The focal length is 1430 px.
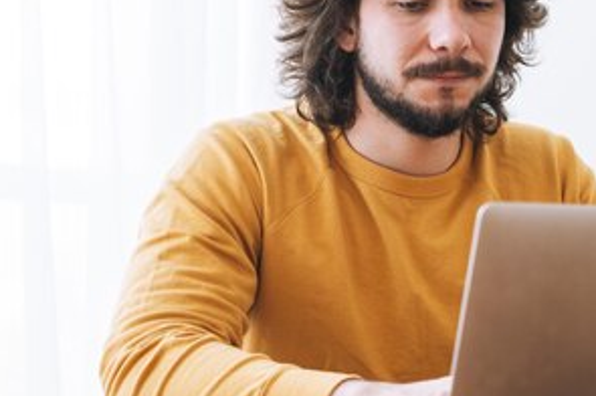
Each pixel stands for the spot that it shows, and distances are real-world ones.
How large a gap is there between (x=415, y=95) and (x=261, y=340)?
1.38 ft

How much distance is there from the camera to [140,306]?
1.70 m

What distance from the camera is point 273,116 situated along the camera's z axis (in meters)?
2.09

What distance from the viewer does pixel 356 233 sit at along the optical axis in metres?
1.98

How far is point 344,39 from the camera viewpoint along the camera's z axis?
7.53 feet

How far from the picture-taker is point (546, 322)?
3.96 ft

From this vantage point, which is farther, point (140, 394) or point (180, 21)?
point (180, 21)

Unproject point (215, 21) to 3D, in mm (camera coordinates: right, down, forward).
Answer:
(-177, -379, 3076)

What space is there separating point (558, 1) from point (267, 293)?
70.5 inches

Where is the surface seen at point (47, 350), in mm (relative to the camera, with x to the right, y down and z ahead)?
(-466, 284, 2675)

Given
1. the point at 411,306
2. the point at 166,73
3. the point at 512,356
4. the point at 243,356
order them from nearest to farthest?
the point at 512,356, the point at 243,356, the point at 411,306, the point at 166,73

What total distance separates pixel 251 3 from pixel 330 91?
0.96m

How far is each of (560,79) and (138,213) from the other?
1.17 m

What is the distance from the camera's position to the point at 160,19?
291 centimetres

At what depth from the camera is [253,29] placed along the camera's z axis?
312cm

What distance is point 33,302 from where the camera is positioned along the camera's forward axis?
104 inches

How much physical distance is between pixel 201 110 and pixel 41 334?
2.03 ft

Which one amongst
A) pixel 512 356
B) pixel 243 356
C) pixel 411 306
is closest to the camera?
pixel 512 356

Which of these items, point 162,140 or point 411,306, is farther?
point 162,140

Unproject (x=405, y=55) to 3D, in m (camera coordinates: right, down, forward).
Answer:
(0.16, -0.21, 2.08)

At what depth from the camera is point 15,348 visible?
2.65m

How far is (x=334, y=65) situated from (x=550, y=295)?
1.11 meters

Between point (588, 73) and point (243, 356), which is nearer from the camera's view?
point (243, 356)
